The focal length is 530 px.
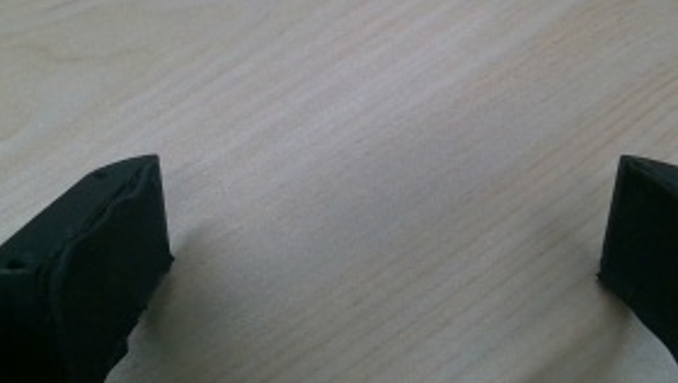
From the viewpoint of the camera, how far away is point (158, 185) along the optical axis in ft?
0.29

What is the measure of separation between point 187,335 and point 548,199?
7.6 centimetres

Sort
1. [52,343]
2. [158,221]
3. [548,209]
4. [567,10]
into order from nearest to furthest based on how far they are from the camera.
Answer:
[52,343] → [158,221] → [548,209] → [567,10]

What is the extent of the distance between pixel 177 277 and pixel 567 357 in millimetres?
74

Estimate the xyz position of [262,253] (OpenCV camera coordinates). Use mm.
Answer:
(-15, 12, 105)

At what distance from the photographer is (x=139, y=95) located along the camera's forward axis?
12.0cm

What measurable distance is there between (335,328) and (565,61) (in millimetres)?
82

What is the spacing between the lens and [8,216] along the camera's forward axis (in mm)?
108

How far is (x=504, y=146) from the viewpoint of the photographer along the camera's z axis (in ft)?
0.37

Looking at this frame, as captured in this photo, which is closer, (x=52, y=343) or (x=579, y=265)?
(x=52, y=343)

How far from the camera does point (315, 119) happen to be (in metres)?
0.12

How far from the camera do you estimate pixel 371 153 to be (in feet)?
0.37

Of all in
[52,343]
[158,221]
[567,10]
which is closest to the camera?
[52,343]

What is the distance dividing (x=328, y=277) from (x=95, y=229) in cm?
4.6

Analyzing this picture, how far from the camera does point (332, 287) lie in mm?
102

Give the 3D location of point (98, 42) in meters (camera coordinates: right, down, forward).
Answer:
(-0.059, -0.036, 0.126)

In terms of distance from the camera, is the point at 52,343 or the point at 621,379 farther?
the point at 621,379

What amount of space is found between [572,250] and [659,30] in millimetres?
64

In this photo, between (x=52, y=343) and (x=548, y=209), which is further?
(x=548, y=209)

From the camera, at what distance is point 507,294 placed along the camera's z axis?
10.1cm

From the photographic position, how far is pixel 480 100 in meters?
0.12

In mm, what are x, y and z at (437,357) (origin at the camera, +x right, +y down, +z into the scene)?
(18, 30, 97)

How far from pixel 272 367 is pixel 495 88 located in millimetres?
77
